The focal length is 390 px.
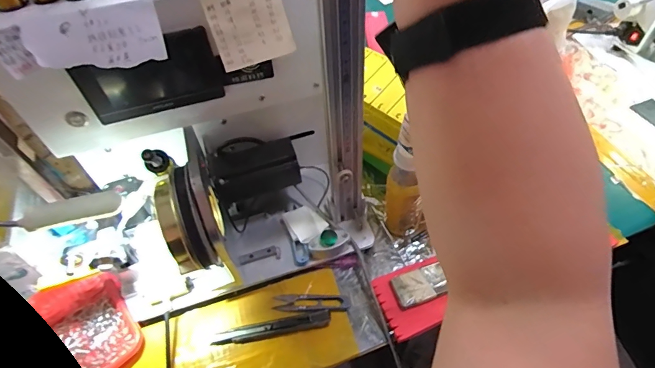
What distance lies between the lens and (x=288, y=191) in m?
0.63

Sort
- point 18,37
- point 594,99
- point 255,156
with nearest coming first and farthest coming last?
point 18,37, point 255,156, point 594,99

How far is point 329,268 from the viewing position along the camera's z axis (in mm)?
558

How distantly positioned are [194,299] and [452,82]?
1.514ft

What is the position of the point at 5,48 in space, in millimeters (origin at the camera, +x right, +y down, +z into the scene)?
(-292, -123, 355)

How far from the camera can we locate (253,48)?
40.0 centimetres

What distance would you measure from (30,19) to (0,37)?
0.097 feet

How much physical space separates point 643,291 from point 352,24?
2.889 feet

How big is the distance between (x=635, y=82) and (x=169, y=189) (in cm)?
89.1

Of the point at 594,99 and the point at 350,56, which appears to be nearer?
the point at 350,56

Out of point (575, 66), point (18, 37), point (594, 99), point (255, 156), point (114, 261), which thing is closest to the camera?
point (18, 37)

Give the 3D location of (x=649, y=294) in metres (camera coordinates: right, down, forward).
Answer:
(0.669, 0.230, 0.813)

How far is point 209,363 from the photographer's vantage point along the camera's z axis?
486 millimetres

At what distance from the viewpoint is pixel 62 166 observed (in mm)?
681

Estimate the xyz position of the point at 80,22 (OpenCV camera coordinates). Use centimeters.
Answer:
(-22.6, -14.8, 35.8)

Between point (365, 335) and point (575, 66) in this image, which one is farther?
point (575, 66)

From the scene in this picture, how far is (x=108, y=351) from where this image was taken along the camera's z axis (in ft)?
1.63

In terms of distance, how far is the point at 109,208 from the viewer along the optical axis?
0.38 meters

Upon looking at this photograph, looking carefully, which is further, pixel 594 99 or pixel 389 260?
pixel 594 99

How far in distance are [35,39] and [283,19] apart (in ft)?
0.74

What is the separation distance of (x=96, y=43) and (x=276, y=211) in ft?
1.10

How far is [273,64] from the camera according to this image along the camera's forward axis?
0.46 metres

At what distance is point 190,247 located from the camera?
1.381ft
